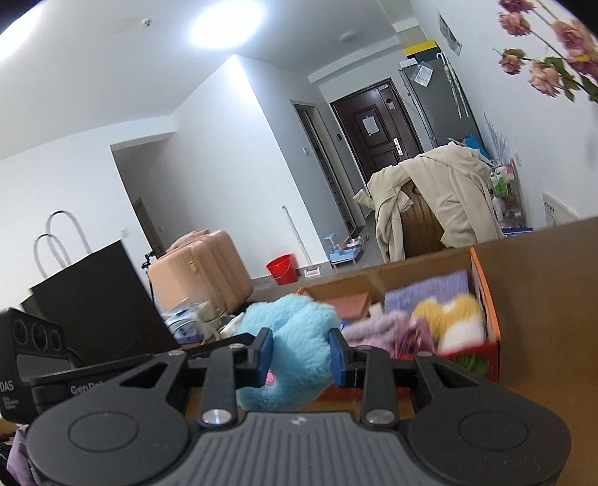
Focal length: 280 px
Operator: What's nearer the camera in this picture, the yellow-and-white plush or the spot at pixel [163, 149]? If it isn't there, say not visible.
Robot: The yellow-and-white plush is nearer.
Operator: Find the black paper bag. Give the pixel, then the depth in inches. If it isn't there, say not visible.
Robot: [93, 299], 16.1 inches
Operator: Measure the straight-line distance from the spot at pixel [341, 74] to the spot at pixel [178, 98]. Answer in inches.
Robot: They're about 104.1 inches apart.
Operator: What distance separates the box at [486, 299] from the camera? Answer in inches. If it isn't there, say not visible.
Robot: The depth is 10.0 inches.
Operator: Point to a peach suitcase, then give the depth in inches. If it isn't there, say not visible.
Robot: [206, 265], 27.2 inches
